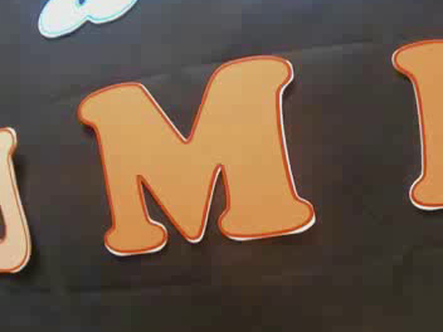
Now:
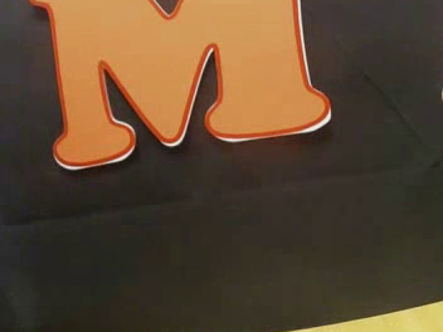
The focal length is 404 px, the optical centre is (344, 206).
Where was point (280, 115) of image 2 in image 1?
[275, 219]
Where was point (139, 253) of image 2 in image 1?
[171, 322]
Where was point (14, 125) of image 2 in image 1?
[72, 216]
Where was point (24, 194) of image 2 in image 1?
[80, 269]
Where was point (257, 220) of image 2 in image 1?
[264, 300]
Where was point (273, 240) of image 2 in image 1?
[278, 316]
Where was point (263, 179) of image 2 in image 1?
[267, 267]
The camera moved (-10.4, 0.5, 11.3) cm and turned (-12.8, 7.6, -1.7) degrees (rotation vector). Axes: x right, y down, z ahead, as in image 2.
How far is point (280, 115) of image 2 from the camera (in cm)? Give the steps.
Match in image 1: (275, 219)
Lens distortion: too large to triangulate
Estimated depth ≈ 46.0 cm
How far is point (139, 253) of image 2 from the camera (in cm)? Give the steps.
Match in image 1: (171, 322)
Lens distortion: too large to triangulate
Estimated depth ≈ 50.5 cm
